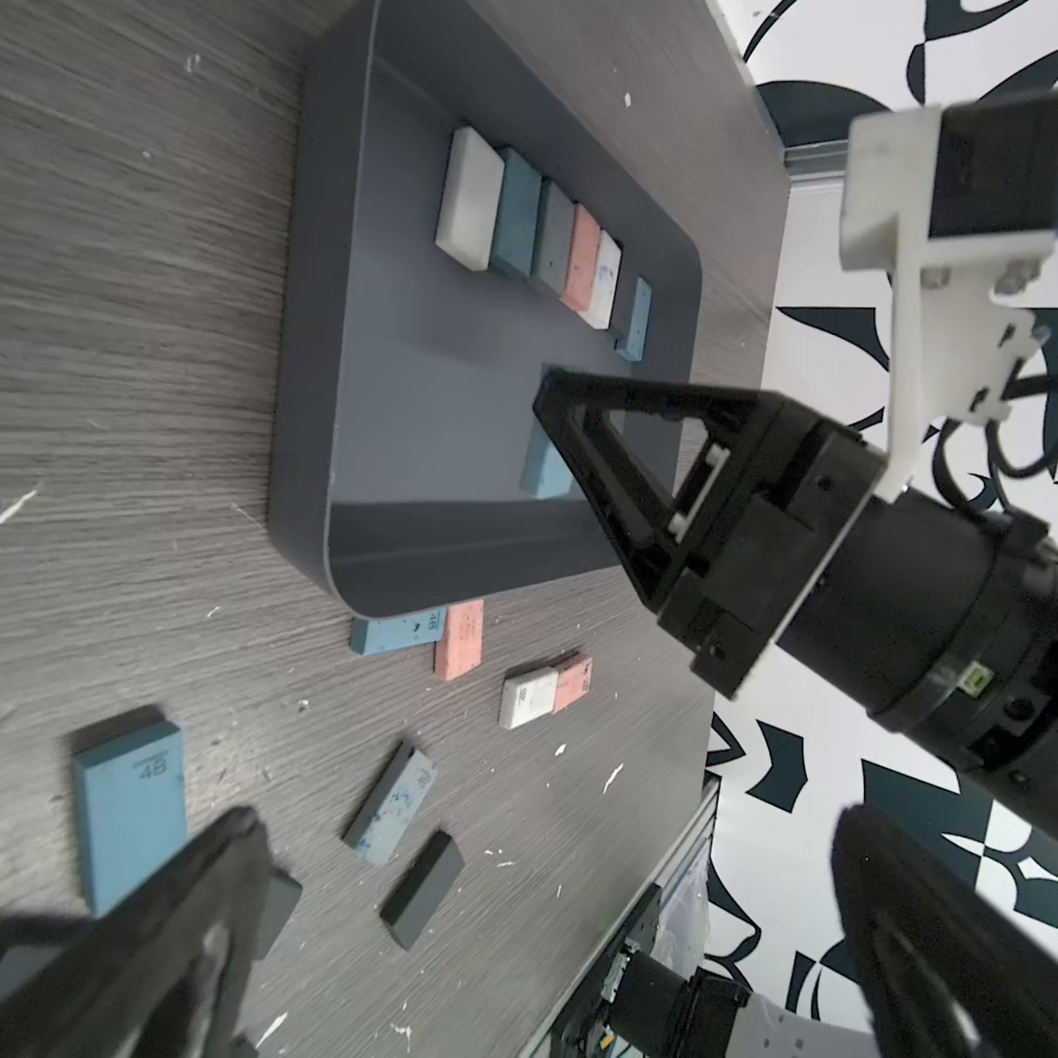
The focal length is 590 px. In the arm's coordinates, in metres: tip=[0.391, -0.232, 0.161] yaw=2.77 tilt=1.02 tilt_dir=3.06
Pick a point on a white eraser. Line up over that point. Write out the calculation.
White eraser: at (473, 163)
Spot straight below the gripper: (128, 636)
Offset right in the picture ≈ 0.138 m
Offset up in the picture ≈ 0.146 m
Picture right, in the arm's axes = (cos(yaw), sin(yaw)) = (cos(2.77), sin(2.77)) = (-0.932, 0.363)
Picture up, in the arm's axes = (-sin(yaw), cos(yaw)) = (-0.363, -0.932)
Move = offset right * picture right + offset up * picture up = 0.138 * (-0.932, 0.363) + 0.146 * (-0.363, -0.932) = (-0.182, -0.086) m
New position = tip + move = (0.391, -0.232) + (-0.182, -0.086) = (0.209, -0.318) m
Length of the move = sqrt((-0.182)^2 + (-0.086)^2) = 0.201 m
Already lined up (within 0.02 m)? 0.201 >= 0.02, so no
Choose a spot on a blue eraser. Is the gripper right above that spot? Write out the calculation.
Blue eraser: at (127, 777)
Spot straight below the gripper: (128, 636)
Offset right in the picture ≈ -0.008 m
Offset up in the picture ≈ -0.034 m
Picture right, in the arm's axes = (cos(yaw), sin(yaw)) = (cos(2.77), sin(2.77)) = (-0.932, 0.363)
Picture up, in the arm's axes = (-sin(yaw), cos(yaw)) = (-0.363, -0.932)
Move = offset right * picture right + offset up * picture up = -0.008 * (-0.932, 0.363) + (-0.034) * (-0.363, -0.932) = (0.020, 0.029) m
New position = tip + move = (0.391, -0.232) + (0.020, 0.029) = (0.411, -0.203) m
Length of the move = sqrt(0.020^2 + 0.029^2) = 0.035 m
Lined up (within 0.02 m)? 0.035 >= 0.02, so no
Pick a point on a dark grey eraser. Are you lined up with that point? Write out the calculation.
Dark grey eraser: at (438, 865)
Spot straight below the gripper: (128, 636)
Offset right in the picture ≈ 0.115 m
Offset up in the picture ≈ -0.158 m
Picture right, in the arm's axes = (cos(yaw), sin(yaw)) = (cos(2.77), sin(2.77)) = (-0.932, 0.363)
Picture up, in the arm's axes = (-sin(yaw), cos(yaw)) = (-0.363, -0.932)
Move = offset right * picture right + offset up * picture up = 0.115 * (-0.932, 0.363) + (-0.158) * (-0.363, -0.932) = (-0.050, 0.189) m
New position = tip + move = (0.391, -0.232) + (-0.050, 0.189) = (0.341, -0.043) m
Length of the move = sqrt((-0.050)^2 + 0.189^2) = 0.196 m
Lined up (within 0.02 m)? 0.196 >= 0.02, so no
